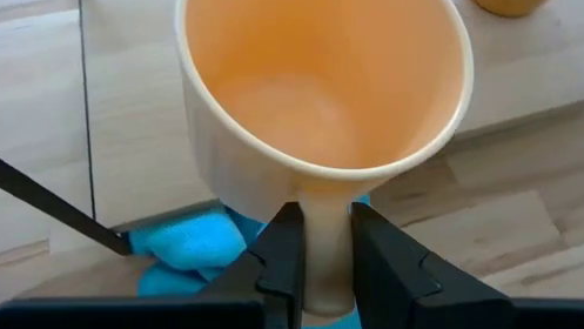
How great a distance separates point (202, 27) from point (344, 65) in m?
0.059

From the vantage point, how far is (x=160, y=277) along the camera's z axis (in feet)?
0.723

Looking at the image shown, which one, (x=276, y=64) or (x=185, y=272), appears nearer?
(x=276, y=64)

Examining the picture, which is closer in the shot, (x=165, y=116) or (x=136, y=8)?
(x=165, y=116)

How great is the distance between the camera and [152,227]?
21.9cm

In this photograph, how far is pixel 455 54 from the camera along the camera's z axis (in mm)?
108

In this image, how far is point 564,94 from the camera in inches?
10.11

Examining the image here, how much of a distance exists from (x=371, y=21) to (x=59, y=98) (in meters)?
0.266

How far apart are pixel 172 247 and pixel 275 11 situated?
141 mm

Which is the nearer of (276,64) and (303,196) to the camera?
(303,196)

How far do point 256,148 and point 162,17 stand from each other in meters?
0.239

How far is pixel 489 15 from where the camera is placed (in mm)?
291

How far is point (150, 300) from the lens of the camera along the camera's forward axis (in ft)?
0.118

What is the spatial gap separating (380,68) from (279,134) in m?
0.046

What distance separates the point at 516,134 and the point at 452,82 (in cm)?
22.6

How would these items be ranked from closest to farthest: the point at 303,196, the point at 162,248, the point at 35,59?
the point at 303,196
the point at 162,248
the point at 35,59

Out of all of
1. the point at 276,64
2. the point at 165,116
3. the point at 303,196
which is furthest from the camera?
the point at 165,116

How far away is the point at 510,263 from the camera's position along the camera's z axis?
249 mm

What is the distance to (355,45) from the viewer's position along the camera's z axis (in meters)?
0.139

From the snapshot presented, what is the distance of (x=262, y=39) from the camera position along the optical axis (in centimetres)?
14.2

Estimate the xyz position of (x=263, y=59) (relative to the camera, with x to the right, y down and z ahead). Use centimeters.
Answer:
(-1.1, -4.2, 15.0)

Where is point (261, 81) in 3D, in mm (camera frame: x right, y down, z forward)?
(-12, -34, 155)

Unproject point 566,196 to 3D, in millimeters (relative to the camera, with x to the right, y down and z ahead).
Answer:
(199, 23, 271)
